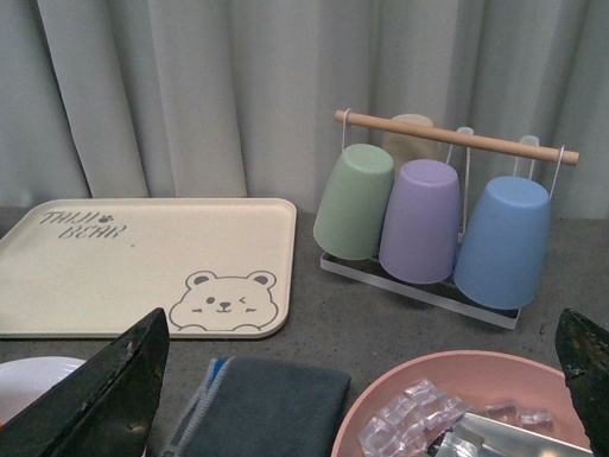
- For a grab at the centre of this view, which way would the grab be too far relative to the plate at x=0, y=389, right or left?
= right
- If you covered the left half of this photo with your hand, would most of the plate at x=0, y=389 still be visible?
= no
